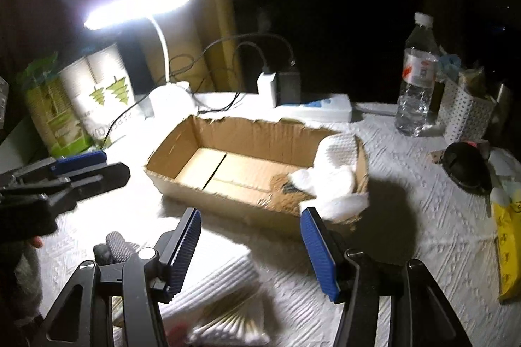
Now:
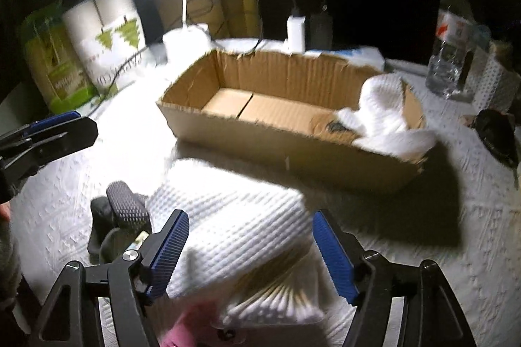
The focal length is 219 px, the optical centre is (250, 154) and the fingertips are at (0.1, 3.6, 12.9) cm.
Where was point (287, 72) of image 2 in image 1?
[253, 135]
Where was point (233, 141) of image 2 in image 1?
[204, 203]
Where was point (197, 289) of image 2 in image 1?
[171, 315]
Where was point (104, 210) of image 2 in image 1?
[105, 254]
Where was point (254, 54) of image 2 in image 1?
[224, 120]
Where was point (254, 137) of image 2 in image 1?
[217, 202]
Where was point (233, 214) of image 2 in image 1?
[197, 265]
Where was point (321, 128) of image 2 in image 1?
[277, 189]
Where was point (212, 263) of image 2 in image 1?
[181, 297]
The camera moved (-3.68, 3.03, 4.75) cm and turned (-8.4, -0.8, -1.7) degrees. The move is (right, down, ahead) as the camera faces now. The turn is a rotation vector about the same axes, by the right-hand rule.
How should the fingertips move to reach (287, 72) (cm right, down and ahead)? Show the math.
In image 1: (253, 135)
Lens distortion: too large to triangulate
Estimated depth ~ 25.8 cm
Right of the camera ~ 4.7 cm
Down from the camera ~ -10.4 cm
From the fingertips = (right, down, depth) - fingertips = (4.7, -10.4, 25.8) - (0.1, 3.6, 12.9) = (4.6, -14.0, 12.9) cm
Between the fingers? no
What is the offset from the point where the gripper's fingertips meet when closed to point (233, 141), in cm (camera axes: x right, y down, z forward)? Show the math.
In image 1: (204, 203)
Lens distortion: small
With the camera's turn undone = (204, 203) rotated by (8.4, 0.8, 1.7) degrees = (207, 169)
Parallax in y = 169 - 141 = 28 px
Pixels from centre = 169 - 154 = 15 px
Depth = (focal length * move down - pixels from centre * move ahead) / parallax = (219 * 3.03 - 15 * 4.75) / 28 = (663.57 - 71.25) / 28 = 592.32 / 28 = 21.2 cm
Right of the camera = (x - centre x) * depth / focal length = (233 - 250) * 21.2 / 219 = -1.6 cm
Down from the camera = (y - centre y) * depth / focal length = (141 - 154) * 21.2 / 219 = -1.3 cm
From the fingertips = (right, down, depth) - fingertips = (-1.6, -1.3, 21.2) - (0.1, 3.6, 12.9) = (-1.7, -4.9, 8.3) cm
Between the fingers? no
